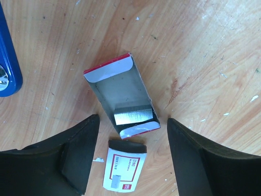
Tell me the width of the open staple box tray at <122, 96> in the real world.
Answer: 41 millimeters.
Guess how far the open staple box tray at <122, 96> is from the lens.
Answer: 138 millimeters.
